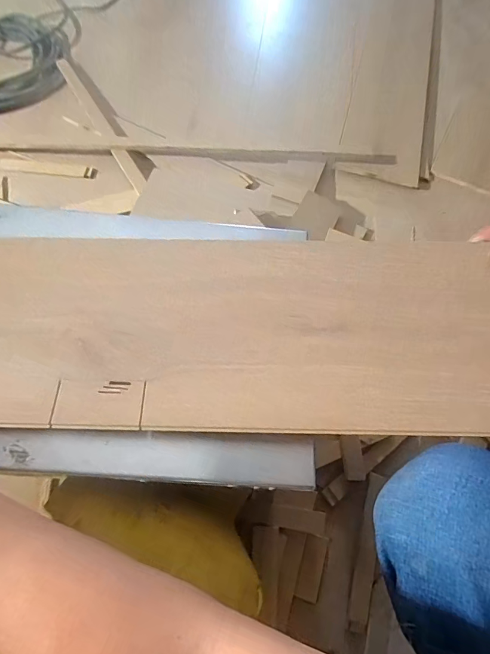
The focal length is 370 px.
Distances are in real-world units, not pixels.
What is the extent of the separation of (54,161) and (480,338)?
3.081ft

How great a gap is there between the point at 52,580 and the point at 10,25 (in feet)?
4.68

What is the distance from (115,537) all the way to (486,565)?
28.8 centimetres

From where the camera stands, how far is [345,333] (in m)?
0.35

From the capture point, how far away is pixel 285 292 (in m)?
0.37

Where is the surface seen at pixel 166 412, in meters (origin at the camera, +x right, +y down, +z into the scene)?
(-0.068, 0.074, 0.320)

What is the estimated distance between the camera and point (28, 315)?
363mm

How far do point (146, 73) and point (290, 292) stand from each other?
961 millimetres

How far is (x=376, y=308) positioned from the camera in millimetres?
363

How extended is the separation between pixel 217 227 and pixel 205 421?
0.800ft

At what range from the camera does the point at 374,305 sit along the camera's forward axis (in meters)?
0.36

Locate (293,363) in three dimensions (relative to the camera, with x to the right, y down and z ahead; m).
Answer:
(0.045, 0.033, 0.338)

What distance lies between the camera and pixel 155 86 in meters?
0.99

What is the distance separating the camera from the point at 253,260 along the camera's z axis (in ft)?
1.27

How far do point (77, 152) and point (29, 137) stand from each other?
0.14m

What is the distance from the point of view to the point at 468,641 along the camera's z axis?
0.25 meters

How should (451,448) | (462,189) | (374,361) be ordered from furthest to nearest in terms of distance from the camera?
(462,189) > (374,361) > (451,448)

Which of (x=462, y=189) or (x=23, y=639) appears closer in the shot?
(x=23, y=639)

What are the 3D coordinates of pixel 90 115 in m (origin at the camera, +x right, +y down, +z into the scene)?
(-0.388, -0.531, 0.927)

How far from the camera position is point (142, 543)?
0.33 metres

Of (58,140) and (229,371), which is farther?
(58,140)

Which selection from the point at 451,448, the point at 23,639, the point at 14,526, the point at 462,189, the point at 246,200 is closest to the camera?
the point at 23,639

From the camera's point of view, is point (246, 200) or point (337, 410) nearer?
point (337, 410)
